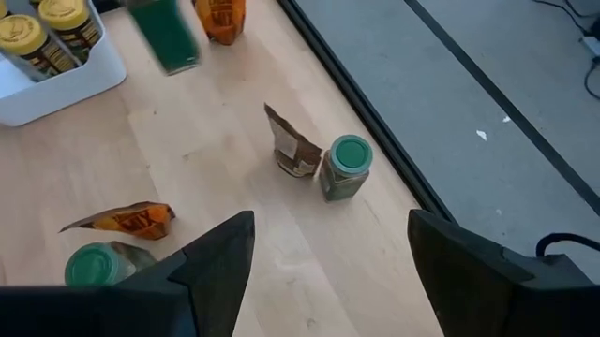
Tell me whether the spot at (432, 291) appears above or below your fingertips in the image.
In the image, the spot at (432, 291) is below the fingertips.

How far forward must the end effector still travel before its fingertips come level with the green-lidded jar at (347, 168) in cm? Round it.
19 centimetres along the approach axis.

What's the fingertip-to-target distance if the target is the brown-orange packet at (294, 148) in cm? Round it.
approx 25 centimetres

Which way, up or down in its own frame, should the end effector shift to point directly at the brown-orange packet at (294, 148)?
It's down.

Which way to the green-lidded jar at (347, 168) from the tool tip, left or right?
That's right.

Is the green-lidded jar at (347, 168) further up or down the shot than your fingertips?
In the shot, the green-lidded jar at (347, 168) appears further up.

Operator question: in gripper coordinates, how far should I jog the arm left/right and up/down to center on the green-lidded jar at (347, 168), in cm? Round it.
Shift 4 centimetres to the right and 5 centimetres down.

